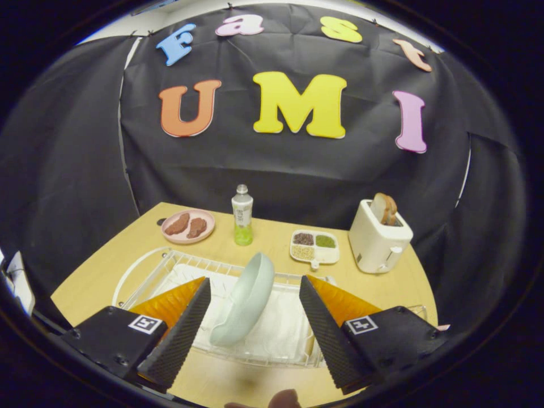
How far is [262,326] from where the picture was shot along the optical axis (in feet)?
1.005

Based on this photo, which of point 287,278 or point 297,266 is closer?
point 287,278

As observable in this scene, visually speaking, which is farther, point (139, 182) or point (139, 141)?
point (139, 182)

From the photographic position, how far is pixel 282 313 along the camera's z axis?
13.56 inches

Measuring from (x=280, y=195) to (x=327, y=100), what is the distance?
489 millimetres

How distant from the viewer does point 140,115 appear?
24.75 inches

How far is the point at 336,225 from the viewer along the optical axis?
2.612ft

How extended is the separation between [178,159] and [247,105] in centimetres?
42.5

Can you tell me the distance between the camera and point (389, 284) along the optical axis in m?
0.421

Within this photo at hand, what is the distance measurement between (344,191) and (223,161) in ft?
1.723

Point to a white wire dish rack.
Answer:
(146, 272)

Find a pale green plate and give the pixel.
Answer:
(245, 300)

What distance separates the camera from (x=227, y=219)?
0.720 meters

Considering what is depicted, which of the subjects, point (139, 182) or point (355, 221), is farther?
point (139, 182)

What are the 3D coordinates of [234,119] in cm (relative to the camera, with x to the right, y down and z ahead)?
(-14.0, -38.5, 63.8)

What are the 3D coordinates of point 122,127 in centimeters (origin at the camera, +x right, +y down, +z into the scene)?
(-77.4, -48.0, 62.5)

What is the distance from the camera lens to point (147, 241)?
519mm

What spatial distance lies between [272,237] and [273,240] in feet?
0.076

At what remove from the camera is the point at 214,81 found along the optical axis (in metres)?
0.551
